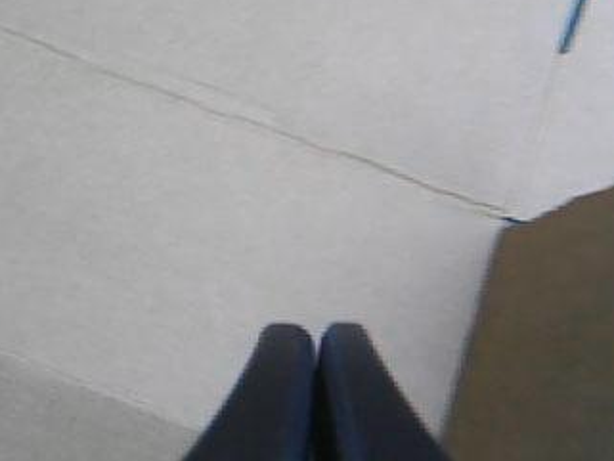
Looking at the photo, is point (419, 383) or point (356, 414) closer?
point (356, 414)

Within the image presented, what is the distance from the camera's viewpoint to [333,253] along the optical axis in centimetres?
32.1

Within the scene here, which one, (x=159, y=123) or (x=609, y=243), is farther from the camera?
(x=159, y=123)

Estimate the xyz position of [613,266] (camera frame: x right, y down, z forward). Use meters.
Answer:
(0.080, 0.009, 0.249)

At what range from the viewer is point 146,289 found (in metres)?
0.317

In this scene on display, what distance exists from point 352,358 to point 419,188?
222 millimetres

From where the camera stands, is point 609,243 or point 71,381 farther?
point 71,381

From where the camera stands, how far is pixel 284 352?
0.109 metres

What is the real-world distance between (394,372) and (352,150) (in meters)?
0.076

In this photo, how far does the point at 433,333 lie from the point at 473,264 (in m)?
0.027

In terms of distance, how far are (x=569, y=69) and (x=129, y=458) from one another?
0.650ft

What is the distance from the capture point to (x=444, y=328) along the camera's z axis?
0.324 metres

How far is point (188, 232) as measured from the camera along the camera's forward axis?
0.319 m

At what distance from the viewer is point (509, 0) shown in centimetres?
32.9

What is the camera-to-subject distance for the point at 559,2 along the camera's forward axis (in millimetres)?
329

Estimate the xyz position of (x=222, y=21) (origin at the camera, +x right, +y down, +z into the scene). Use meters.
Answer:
(-0.029, -0.072, 0.323)

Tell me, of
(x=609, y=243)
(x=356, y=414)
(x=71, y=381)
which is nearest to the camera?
(x=356, y=414)

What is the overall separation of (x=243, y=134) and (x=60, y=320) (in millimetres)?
86

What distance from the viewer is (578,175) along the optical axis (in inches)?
12.92

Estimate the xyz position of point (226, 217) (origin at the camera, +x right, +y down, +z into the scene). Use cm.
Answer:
(-2.7, -0.5, 31.9)

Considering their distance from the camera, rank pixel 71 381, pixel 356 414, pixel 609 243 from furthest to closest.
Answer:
pixel 71 381 > pixel 609 243 > pixel 356 414

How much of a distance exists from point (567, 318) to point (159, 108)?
150mm

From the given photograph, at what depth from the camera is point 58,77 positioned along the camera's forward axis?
320 millimetres
